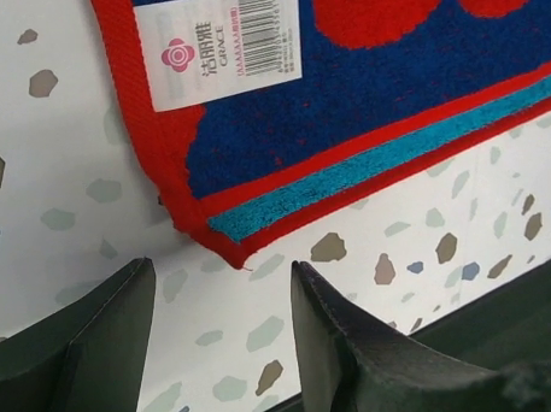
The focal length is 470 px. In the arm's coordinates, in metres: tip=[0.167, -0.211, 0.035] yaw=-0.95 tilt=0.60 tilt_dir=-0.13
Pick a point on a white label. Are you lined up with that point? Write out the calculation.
White label: at (216, 46)
Spot straight below the gripper: (200, 243)
Gap right in the picture ≈ 0.009 m
Gap up in the picture ≈ 0.065 m
Picture right, in the arm's axes = (cos(yaw), sin(yaw)) = (cos(-0.95), sin(-0.95)) = (0.582, -0.813)
Picture up, in the arm's axes = (-sin(yaw), cos(yaw)) = (0.813, 0.582)
Move = gap right × picture right + gap up × picture up = 0.009 × (0.582, -0.813) + 0.065 × (0.813, 0.582) = (0.058, 0.031) m
Goal = tip + move = (0.167, -0.211) + (0.058, 0.031) = (0.225, -0.180) m
Distance to move = √(0.058² + 0.031²) = 0.066 m
Lined up (within 0.02 m)? 0.066 ≥ 0.02, so no
